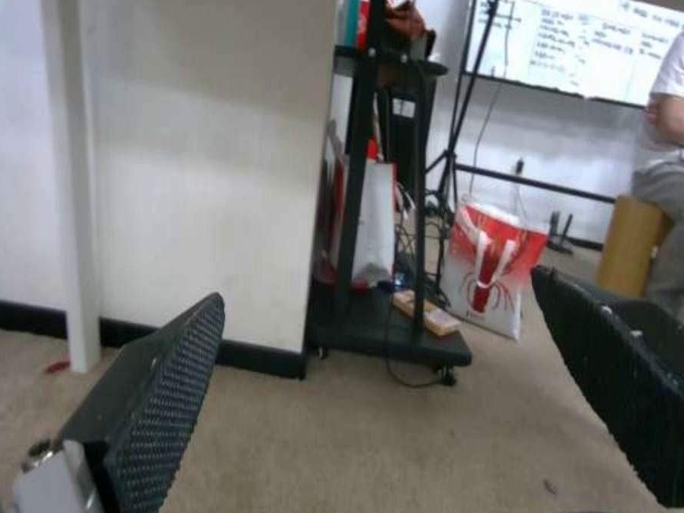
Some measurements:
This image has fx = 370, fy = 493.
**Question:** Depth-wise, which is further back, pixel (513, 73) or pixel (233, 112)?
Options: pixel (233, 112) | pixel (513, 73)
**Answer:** pixel (513, 73)

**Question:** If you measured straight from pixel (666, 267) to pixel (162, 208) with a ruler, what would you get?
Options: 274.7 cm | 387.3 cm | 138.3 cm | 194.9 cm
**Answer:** 194.9 cm

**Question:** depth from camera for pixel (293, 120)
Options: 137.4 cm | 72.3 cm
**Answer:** 72.3 cm

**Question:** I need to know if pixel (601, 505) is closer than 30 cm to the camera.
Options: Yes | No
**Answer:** No

